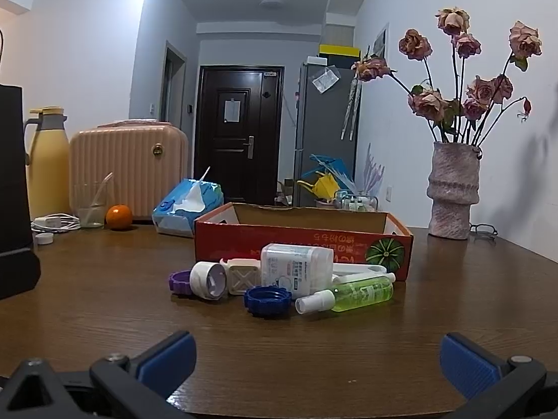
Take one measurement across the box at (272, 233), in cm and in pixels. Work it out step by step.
Actual size ≈ 32.7 cm
Edge pixels: (195, 226), (411, 248)
Size in pixels = √((411 − 195)² + (248 − 226)²) = 217 px
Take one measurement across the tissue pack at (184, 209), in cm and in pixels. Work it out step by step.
Actual size ≈ 15.1 cm
Edge pixels: (162, 233), (211, 182)
Size in pixels = √((211 − 162)² + (233 − 182)²) = 71 px
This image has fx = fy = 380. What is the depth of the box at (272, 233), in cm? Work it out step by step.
Depth = focal length × actual size ÷ size in pixels = 380 × 32.7 ÷ 217 = 57.3 cm
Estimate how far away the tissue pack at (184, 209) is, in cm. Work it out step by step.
Depth = focal length × actual size ÷ size in pixels = 380 × 15.1 ÷ 71 = 80.8 cm
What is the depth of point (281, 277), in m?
0.449
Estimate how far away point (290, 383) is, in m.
0.289
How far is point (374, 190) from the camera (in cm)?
266.3
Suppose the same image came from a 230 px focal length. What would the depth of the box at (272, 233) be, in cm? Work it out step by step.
Depth = focal length × actual size ÷ size in pixels = 230 × 32.7 ÷ 217 = 34.7 cm
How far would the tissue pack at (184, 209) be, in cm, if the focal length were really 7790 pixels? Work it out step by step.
Depth = focal length × actual size ÷ size in pixels = 7790 × 15.1 ÷ 71 = 1656.7 cm
